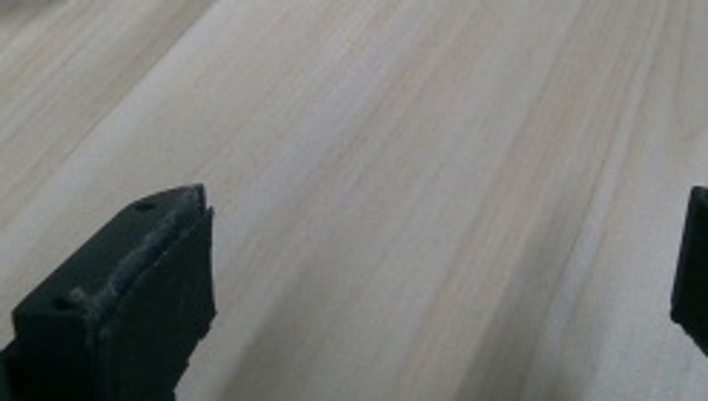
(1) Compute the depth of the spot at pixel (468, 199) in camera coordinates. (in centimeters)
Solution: Somewhere near 14.0 cm.
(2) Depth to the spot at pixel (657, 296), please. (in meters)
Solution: Somewhere near 0.132 m.
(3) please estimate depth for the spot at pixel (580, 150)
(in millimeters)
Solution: Estimated at 147 mm.
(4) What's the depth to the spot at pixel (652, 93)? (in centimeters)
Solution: Estimated at 15.5 cm.
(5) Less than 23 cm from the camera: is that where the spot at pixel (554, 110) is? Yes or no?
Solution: Yes
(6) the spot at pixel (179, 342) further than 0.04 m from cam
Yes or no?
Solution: Yes
